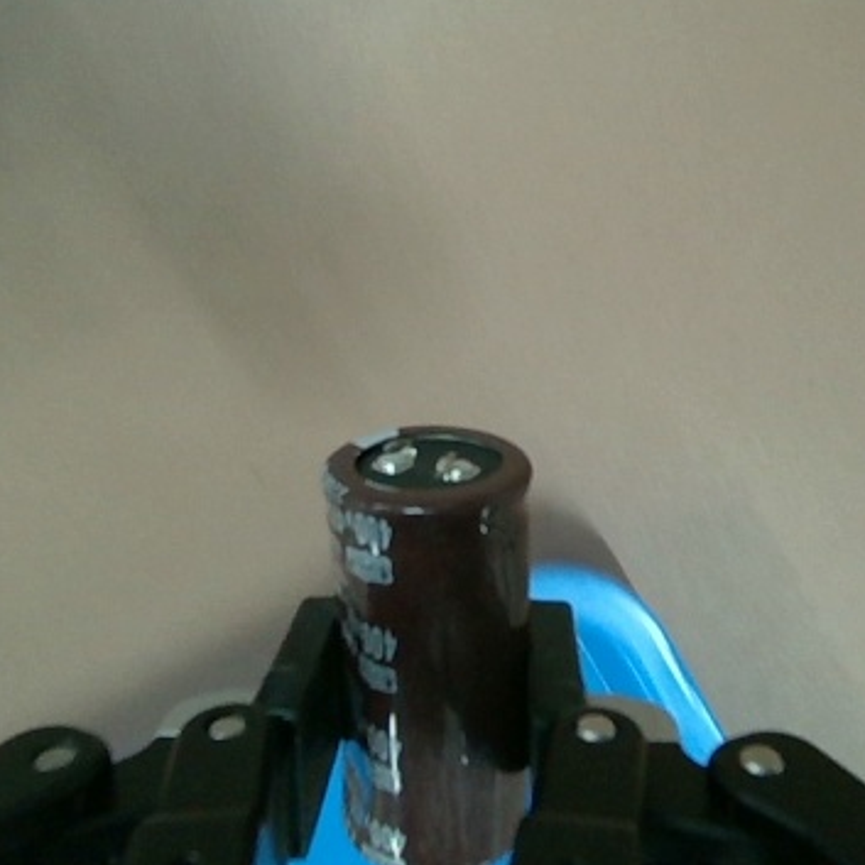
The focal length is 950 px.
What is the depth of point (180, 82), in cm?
27.3
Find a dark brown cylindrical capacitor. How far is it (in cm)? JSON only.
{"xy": [430, 672], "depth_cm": 13.3}
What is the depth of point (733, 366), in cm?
28.4
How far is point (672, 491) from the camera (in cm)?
28.7
